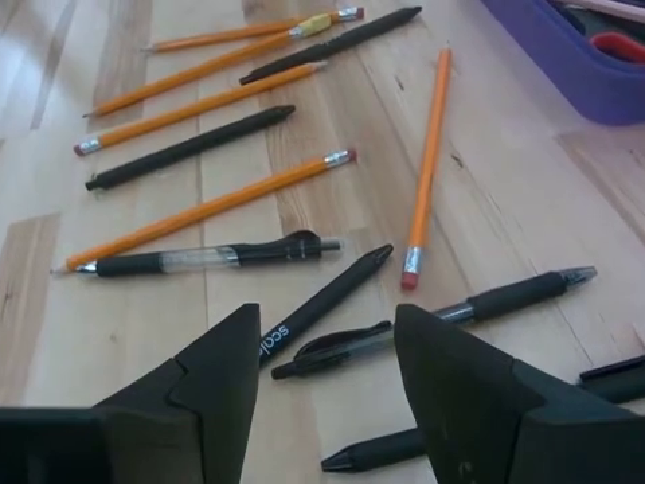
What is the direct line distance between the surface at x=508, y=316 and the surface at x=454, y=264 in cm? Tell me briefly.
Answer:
Around 3.2 centimetres.
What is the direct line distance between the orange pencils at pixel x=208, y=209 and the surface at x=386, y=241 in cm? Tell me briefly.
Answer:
Around 10.0 centimetres.
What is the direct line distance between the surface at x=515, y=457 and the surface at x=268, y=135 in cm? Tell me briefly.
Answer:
Around 24.5 centimetres.
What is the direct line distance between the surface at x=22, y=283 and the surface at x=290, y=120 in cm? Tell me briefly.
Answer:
Around 18.9 centimetres.
